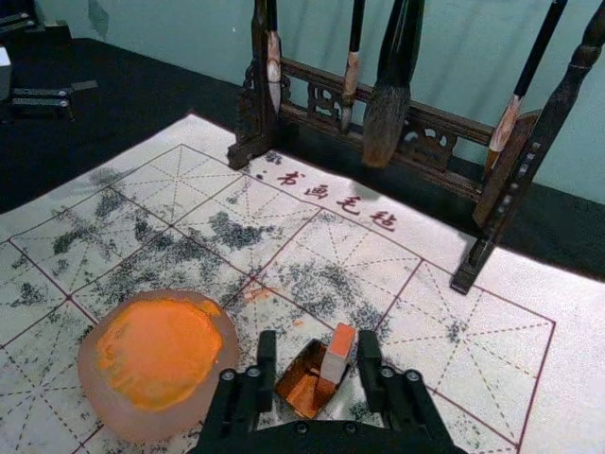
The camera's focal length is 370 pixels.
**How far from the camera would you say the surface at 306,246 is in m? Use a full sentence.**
The distance between the lens and the surface at 306,246 is 0.316 meters.

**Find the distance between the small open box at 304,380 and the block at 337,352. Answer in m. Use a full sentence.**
The direct distance between the small open box at 304,380 and the block at 337,352 works out to 0.065 meters.

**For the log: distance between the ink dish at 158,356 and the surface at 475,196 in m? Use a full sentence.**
The real-world distance between the ink dish at 158,356 and the surface at 475,196 is approximately 0.250 meters.

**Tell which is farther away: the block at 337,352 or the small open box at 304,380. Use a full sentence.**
Between the small open box at 304,380 and the block at 337,352, the one that lies farther from the camera is the small open box.

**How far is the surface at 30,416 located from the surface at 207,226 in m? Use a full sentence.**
The real-world distance between the surface at 30,416 and the surface at 207,226 is approximately 0.180 meters.

